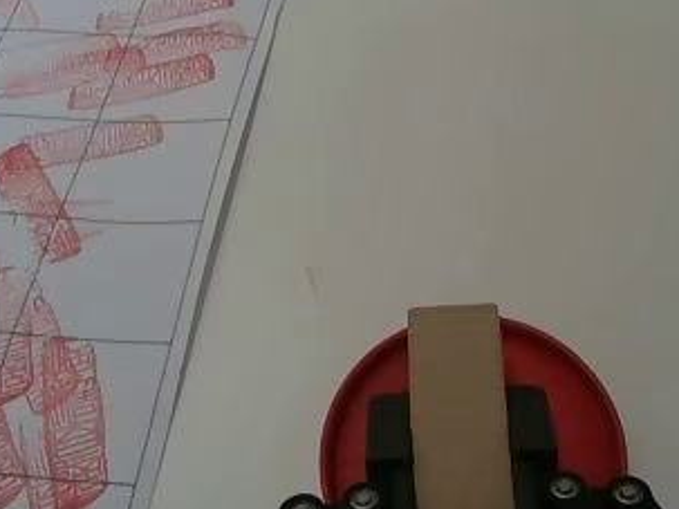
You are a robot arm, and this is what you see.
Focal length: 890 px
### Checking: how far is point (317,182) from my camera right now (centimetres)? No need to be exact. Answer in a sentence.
Relative to the camera, point (317,182) sits at a depth of 24 cm.

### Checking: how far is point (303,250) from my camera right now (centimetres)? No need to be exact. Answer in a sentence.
Relative to the camera, point (303,250) sits at a depth of 23 cm.

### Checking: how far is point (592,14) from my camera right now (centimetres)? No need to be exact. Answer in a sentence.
Relative to the camera, point (592,14) sits at a depth of 26 cm.

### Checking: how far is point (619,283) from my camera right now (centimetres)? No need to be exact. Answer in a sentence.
Relative to the camera, point (619,283) sits at a depth of 21 cm.

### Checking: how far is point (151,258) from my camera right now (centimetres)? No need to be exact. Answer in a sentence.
Relative to the camera, point (151,258) sits at a depth of 23 cm.

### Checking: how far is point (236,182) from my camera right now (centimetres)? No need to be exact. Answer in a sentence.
Relative to the camera, point (236,182) sits at a depth of 24 cm.

